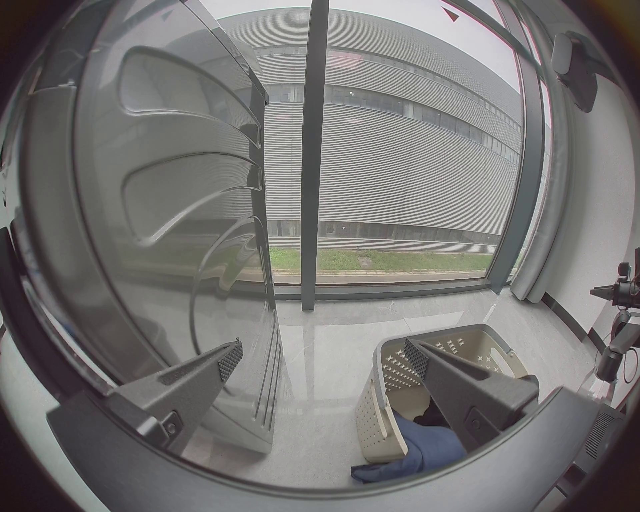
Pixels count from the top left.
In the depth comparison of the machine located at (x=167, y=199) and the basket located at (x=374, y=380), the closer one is the machine.
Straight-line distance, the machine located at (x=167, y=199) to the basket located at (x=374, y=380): 39.5 centimeters.
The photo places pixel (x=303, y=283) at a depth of 80.6 centimeters.
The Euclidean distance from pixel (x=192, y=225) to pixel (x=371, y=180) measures 79.3 centimeters.
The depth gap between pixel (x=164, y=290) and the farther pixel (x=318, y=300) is 86.1 centimeters.
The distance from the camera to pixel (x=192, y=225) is 13.2 centimeters.
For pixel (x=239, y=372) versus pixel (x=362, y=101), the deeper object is pixel (x=362, y=101).
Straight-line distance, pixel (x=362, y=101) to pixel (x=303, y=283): 87.7 centimeters.
